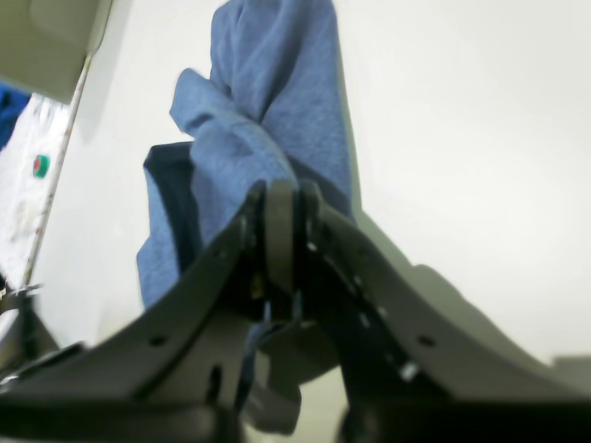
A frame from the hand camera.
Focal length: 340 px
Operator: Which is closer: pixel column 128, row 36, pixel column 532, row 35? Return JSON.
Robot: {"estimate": "pixel column 532, row 35"}
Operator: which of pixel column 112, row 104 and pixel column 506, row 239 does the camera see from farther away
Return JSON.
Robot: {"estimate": "pixel column 112, row 104"}
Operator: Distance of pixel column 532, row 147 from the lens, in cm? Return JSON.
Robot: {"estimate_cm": 18.6}
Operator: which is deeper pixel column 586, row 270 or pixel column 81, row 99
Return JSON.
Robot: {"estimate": "pixel column 81, row 99"}
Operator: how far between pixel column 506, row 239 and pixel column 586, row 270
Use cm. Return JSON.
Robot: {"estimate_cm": 3.9}
